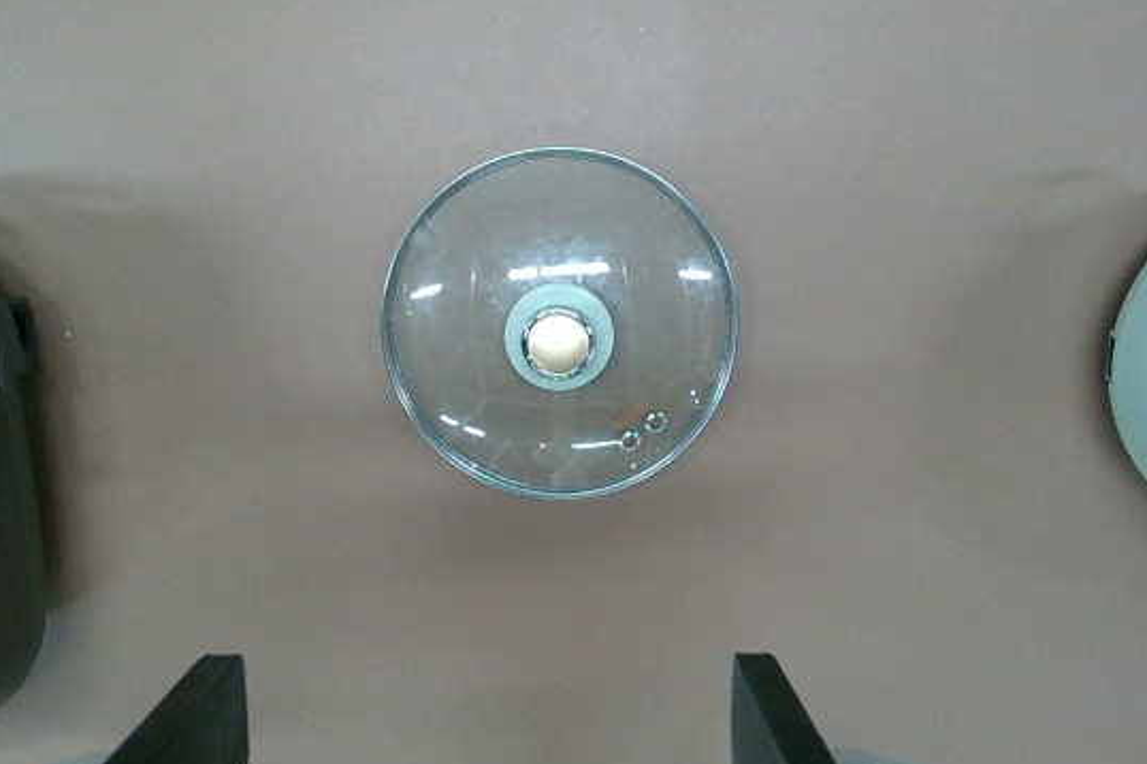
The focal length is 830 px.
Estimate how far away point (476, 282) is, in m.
0.556
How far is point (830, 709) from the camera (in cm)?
60.2
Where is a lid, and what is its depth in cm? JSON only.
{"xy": [559, 321], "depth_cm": 51.3}
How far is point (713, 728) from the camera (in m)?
0.608
